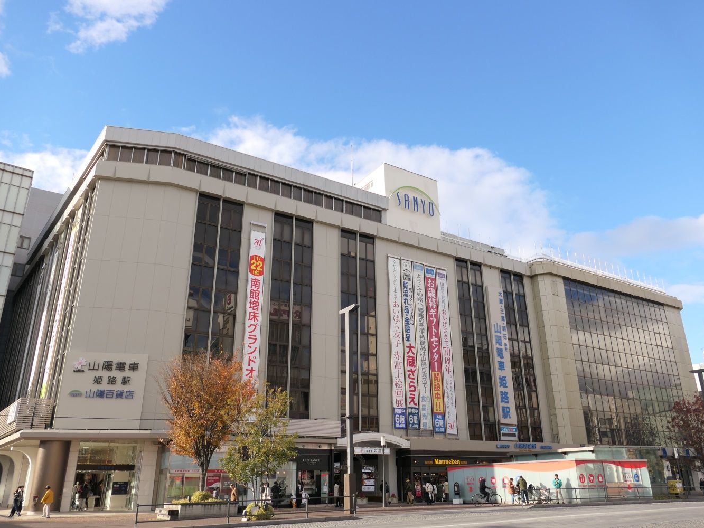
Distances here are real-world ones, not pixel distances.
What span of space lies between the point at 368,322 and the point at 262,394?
16.3 meters

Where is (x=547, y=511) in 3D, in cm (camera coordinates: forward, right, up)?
(2649, 956, -1210)

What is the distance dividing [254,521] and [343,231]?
29.9 meters

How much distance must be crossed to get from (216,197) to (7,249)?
28833 mm

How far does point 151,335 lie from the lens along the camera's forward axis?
122ft

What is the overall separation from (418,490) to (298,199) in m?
26.5

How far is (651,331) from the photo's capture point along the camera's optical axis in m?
68.1

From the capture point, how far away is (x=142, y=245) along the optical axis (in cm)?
3930

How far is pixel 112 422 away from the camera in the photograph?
34.5 metres

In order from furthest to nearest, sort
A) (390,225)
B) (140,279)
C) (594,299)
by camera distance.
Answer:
1. (594,299)
2. (390,225)
3. (140,279)

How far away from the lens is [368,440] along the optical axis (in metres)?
39.2

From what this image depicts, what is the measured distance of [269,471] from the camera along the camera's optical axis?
29.0 m

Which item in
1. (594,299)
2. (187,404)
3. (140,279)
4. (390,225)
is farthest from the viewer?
(594,299)

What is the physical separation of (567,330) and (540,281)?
19.6ft

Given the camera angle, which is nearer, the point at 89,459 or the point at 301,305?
the point at 89,459

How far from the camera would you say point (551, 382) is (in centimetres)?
5626

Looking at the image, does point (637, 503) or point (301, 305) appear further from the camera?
point (301, 305)

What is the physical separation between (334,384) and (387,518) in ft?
64.1

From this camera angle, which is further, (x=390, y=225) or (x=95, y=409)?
(x=390, y=225)

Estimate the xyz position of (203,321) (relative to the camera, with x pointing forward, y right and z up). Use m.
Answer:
(39.59, -10.62, -4.11)

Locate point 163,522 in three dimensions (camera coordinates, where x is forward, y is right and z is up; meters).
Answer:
(23.95, -8.15, -11.18)

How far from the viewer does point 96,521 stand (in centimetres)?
2587

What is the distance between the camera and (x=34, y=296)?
59622mm
